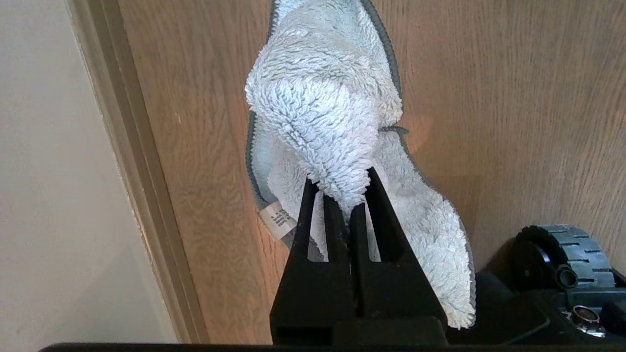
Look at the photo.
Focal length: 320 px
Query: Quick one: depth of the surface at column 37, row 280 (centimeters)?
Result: Around 31 cm
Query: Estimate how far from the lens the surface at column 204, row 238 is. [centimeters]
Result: Around 57 cm
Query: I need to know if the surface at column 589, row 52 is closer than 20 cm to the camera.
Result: No
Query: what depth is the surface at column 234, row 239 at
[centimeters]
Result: Around 57 cm
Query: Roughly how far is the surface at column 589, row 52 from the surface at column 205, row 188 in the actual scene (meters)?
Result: Around 0.59 m
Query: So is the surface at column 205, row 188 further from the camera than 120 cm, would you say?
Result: No
